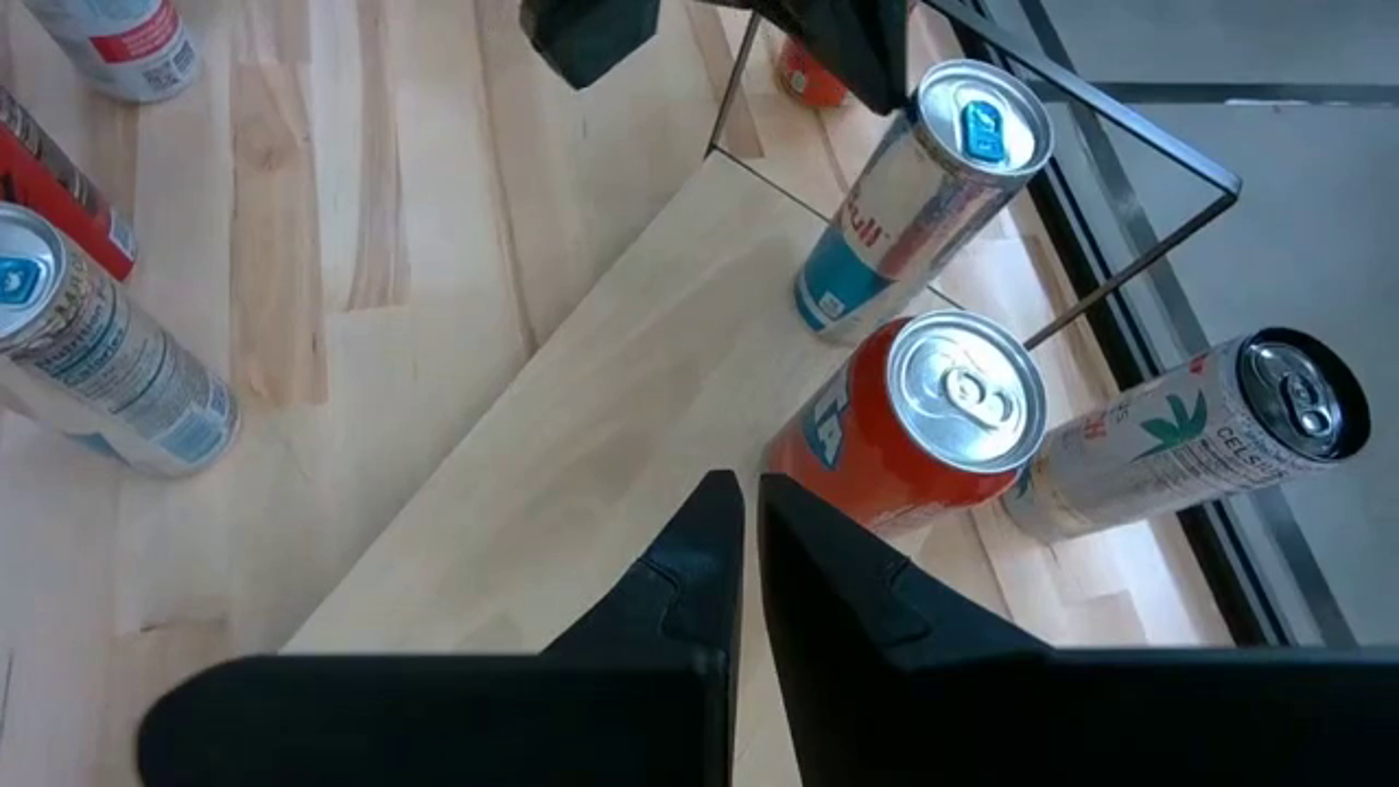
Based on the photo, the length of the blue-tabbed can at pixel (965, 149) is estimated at 137 millimeters.
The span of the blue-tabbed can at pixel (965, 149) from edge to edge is 49 millimeters.
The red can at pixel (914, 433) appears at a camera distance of 212 millimeters.
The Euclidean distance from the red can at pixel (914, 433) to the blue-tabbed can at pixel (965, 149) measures 104 millimeters.
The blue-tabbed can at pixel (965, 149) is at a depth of 243 millimeters.
